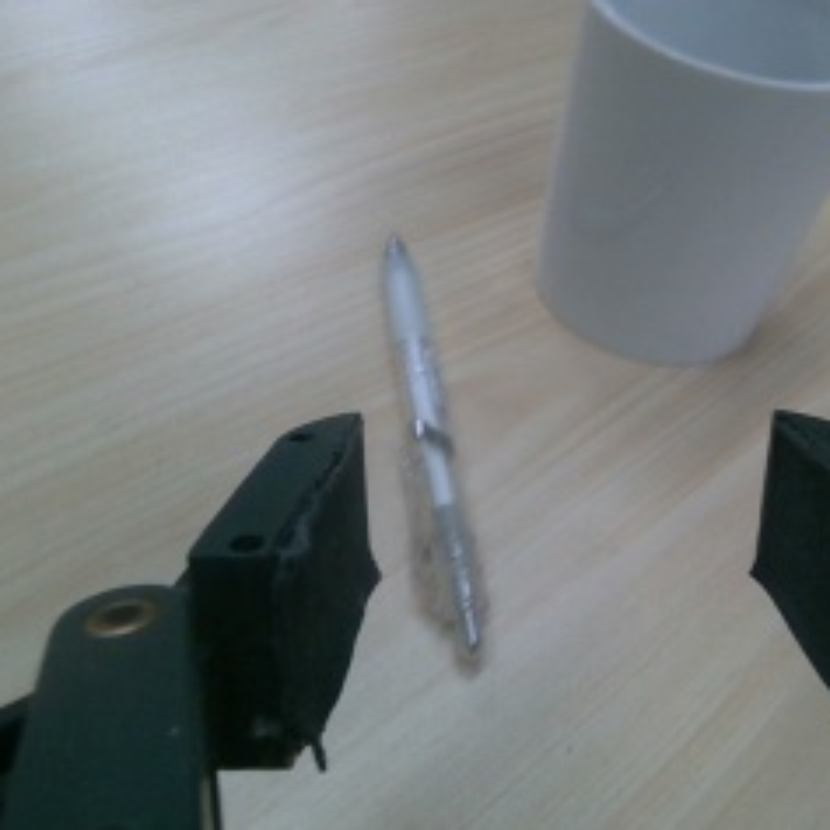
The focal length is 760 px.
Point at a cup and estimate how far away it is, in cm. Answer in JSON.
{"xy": [726, 89], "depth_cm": 18.9}
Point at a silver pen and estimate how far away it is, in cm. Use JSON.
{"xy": [450, 534], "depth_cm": 20.1}
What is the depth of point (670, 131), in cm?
20.0
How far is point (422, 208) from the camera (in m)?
0.286
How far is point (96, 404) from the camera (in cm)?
21.3
